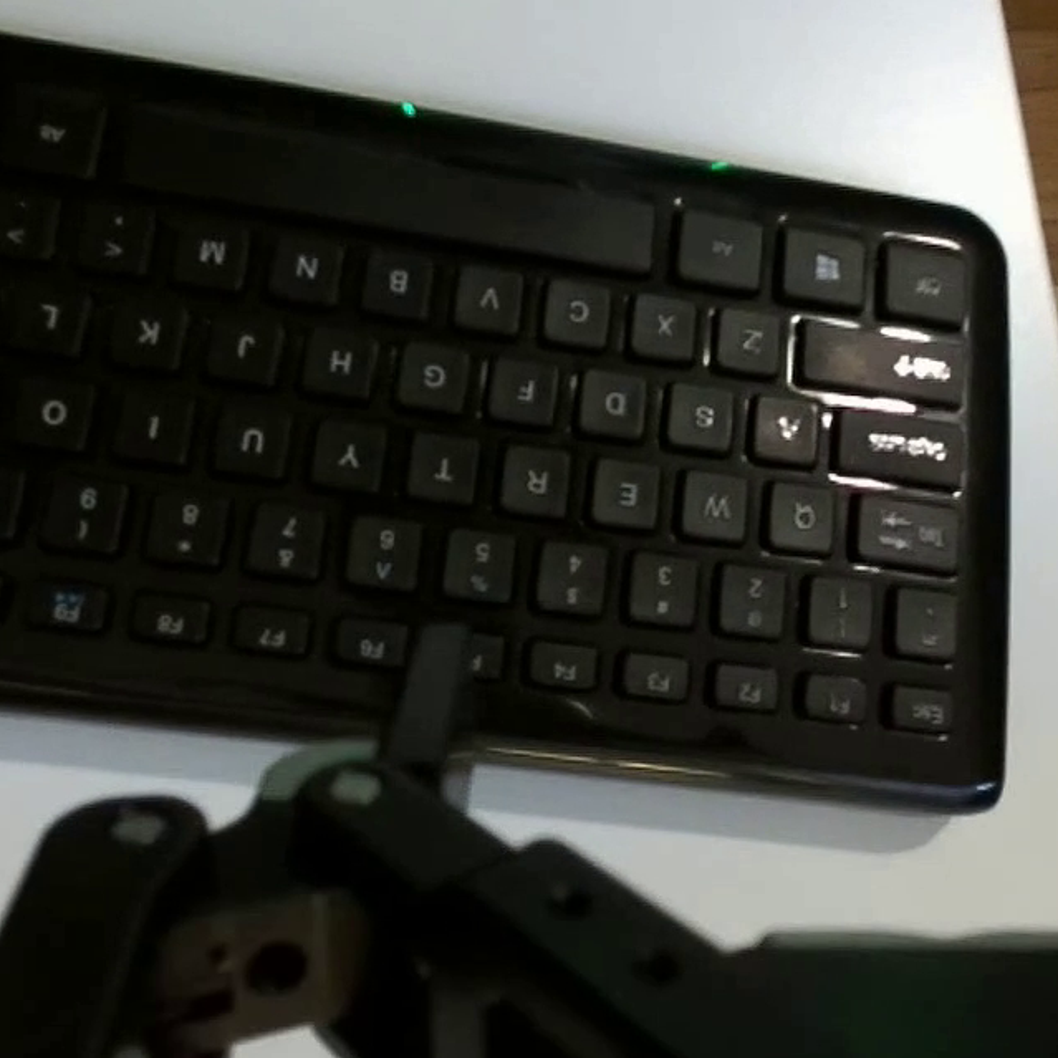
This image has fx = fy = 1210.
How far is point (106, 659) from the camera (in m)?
0.23
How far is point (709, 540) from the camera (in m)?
0.25
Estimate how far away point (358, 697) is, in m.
0.23
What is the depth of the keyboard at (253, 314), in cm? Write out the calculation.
Actual span ≈ 13.7 cm
Endpoints: (206, 730), (279, 85)
Span in the image = √((279 − 206)² + (730 − 85)²) = 649 px
Depth = focal length × actual span ÷ span in the image = 1210 × 13.7 ÷ 649 = 25.5 cm
